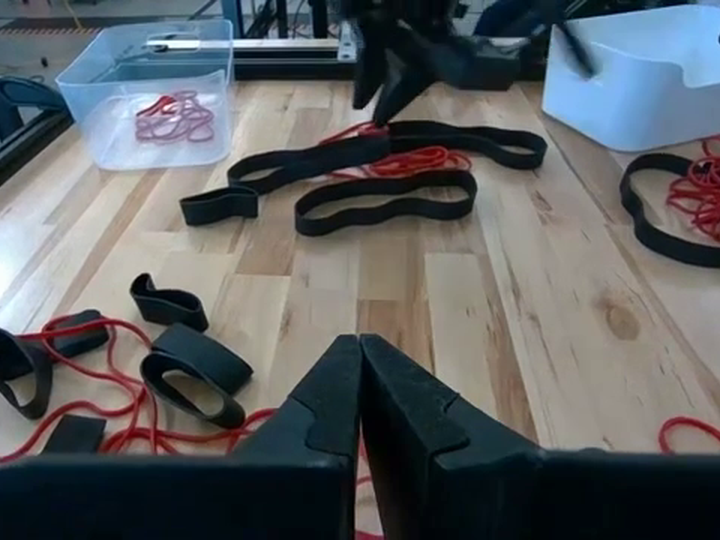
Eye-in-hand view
Out of point (243, 44) and point (33, 401), closest to the camera is point (33, 401).
Out of point (128, 188) and point (363, 311), closest to the camera is point (363, 311).
Point (525, 195) sits 0.40 metres from the camera.
The picture puts point (371, 393) at a depth of 0.09 metres.
Between point (128, 188) and point (243, 44), the distance is 0.36 metres.
The straight-line distance between point (33, 401) and point (363, 311) is 0.18 metres.
Straight-line distance, point (683, 500) to point (371, 393): 0.05 metres.
Point (683, 500) lies at roughly 0.04 metres from the camera.
